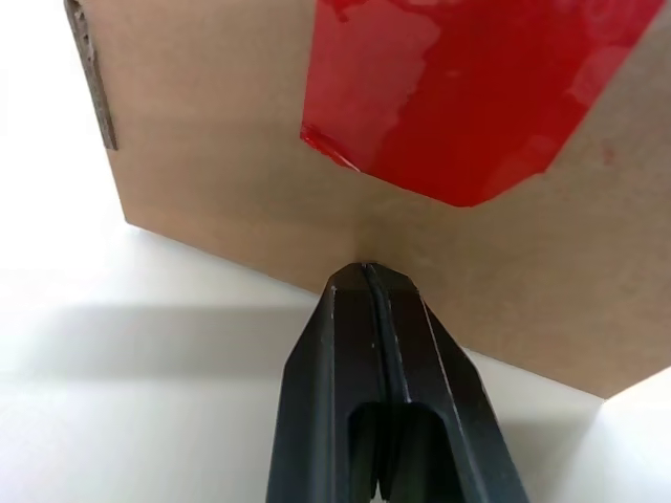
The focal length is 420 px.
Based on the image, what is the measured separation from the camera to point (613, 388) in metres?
0.100

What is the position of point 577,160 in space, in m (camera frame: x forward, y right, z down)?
(0.062, 0.036, -0.014)

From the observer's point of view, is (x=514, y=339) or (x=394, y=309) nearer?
(x=394, y=309)

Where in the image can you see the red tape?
[461, 94]

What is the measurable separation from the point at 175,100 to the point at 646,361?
0.110 metres

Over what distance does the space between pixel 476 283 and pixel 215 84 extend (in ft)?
0.211

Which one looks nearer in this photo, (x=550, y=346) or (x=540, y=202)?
(x=540, y=202)

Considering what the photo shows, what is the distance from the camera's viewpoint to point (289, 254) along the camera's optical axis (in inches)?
3.82

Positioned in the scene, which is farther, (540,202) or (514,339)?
(514,339)

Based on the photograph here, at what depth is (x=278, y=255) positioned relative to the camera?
98mm

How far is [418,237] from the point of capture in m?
0.083

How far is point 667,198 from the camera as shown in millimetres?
63

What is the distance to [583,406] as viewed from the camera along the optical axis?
105 millimetres

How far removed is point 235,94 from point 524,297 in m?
0.069

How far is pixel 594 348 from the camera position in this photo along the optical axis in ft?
0.296

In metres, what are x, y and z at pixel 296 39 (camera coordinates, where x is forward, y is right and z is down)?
(0.061, -0.006, -0.032)

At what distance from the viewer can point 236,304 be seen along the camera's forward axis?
105mm

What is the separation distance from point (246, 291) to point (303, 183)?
0.040 metres
